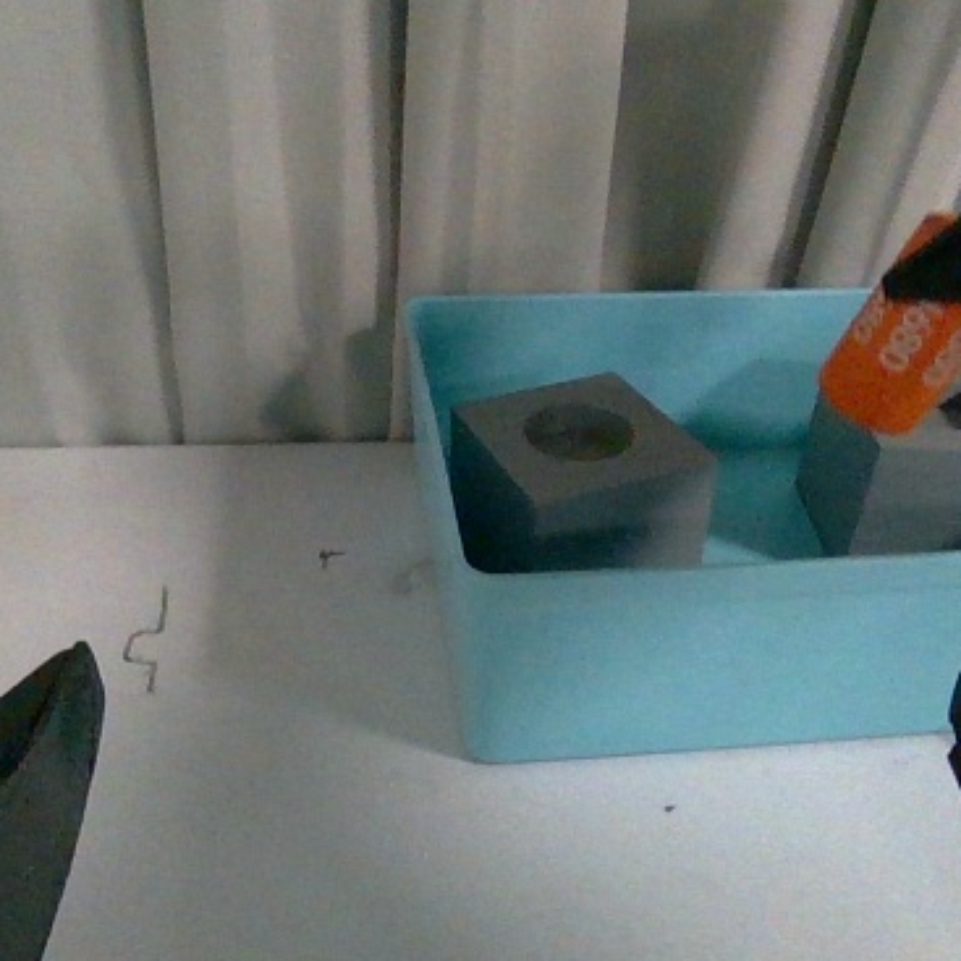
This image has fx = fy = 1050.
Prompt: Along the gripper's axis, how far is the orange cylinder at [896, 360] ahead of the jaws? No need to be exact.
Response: 0.30m

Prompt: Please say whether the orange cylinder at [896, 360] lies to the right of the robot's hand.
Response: yes

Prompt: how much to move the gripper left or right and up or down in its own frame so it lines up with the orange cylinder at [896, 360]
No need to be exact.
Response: 0.19m right and 0.11m down

